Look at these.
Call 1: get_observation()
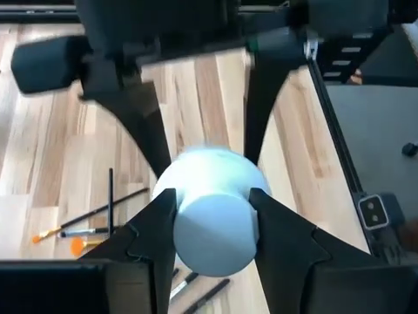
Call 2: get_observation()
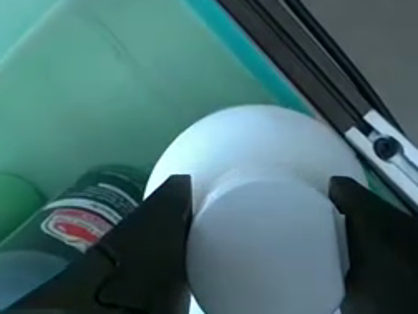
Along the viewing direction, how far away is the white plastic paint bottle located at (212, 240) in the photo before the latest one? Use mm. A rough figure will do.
92 mm.
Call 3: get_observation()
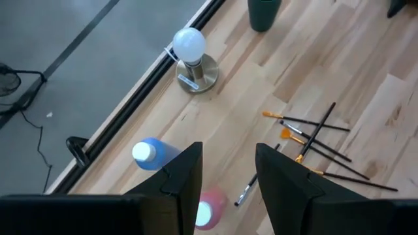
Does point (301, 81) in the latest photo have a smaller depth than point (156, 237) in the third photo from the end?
No.
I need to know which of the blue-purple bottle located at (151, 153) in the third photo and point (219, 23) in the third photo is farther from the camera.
Point (219, 23) in the third photo.
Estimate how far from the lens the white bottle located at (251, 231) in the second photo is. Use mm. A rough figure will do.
89 mm.
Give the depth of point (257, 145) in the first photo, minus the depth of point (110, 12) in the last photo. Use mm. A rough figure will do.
-1515 mm.
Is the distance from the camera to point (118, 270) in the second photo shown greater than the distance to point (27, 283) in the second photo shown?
No.
